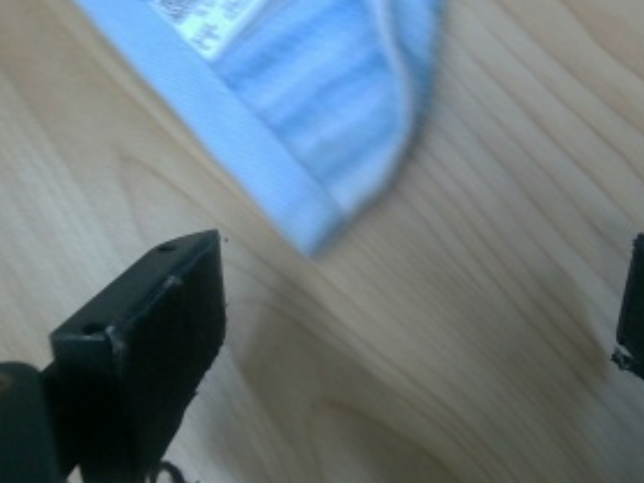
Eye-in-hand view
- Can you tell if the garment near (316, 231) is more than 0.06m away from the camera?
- Yes.
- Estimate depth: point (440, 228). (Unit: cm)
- 11.5cm.
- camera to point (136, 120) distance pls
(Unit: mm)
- 132mm.
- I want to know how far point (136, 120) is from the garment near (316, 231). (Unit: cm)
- 5.5cm.
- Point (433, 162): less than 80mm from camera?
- No.
